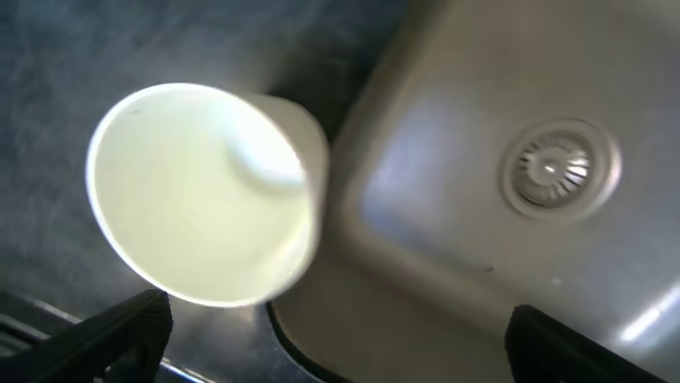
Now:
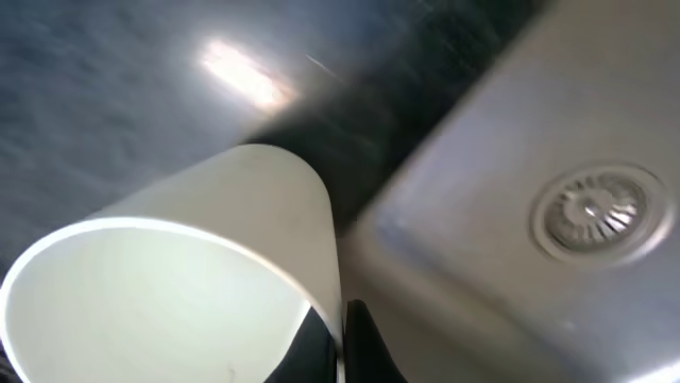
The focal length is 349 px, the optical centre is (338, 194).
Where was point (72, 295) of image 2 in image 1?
[126, 165]
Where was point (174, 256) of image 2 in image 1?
[198, 166]
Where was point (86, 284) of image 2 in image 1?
[135, 162]
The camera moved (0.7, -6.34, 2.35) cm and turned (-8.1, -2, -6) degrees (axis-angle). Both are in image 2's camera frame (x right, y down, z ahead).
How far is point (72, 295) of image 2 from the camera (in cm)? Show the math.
Same point in image 1: (126, 165)
Lens distortion: small
Corrected for the turn = (126, 165) rotated by (8.1, 2, 6) degrees = (144, 94)
Disparity in y = 94 - 295 = -201 px
Pixels from centre = 94 - 194 = -100 px
Depth = (focal length * move down - pixels from centre * move ahead) / disparity = (349 * (-6.34) - (-100) * 2.35) / (-201) = (-2212.66 - (-235)) / (-201) = -1977.66 / (-201) = 9.8 cm
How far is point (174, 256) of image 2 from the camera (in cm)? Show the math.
Same point in image 1: (198, 166)
Lens distortion: small
Corrected for the turn = (198, 166) rotated by (8.1, 2, 6) degrees = (215, 102)
Disparity in y = 102 - 256 = -154 px
Pixels from centre = 102 - 194 = -92 px
Depth = (focal length * move down - pixels from centre * move ahead) / disparity = (349 * (-6.34) - (-92) * 2.35) / (-154) = (-2212.66 - (-216.2)) / (-154) = -1996.46 / (-154) = 13.0 cm
